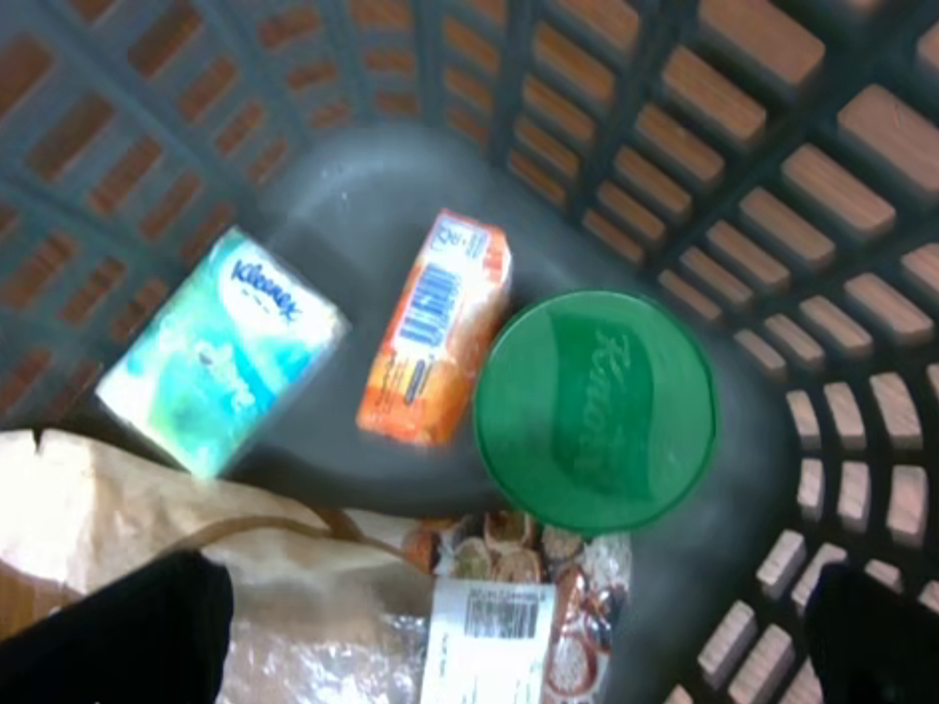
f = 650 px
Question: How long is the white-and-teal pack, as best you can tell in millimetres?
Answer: 74 millimetres

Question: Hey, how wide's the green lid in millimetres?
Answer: 63 millimetres

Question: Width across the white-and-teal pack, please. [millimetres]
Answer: 50 millimetres

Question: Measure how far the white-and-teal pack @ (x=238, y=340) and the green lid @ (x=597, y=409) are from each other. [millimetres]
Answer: 130 millimetres

